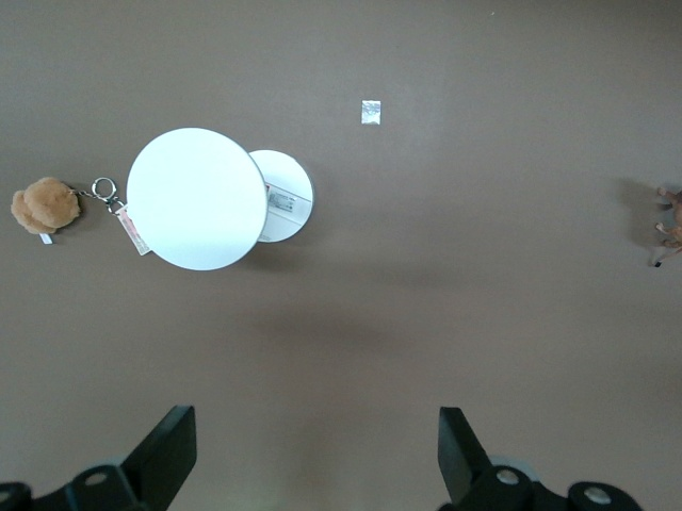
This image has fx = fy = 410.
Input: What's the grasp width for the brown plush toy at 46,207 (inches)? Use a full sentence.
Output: Width-wise, the brown plush toy at 46,207 comes in at 3.0 in.
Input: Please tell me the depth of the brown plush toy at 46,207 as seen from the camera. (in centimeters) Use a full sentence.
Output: Looking through the camera, the brown plush toy at 46,207 is about 51.9 cm away.
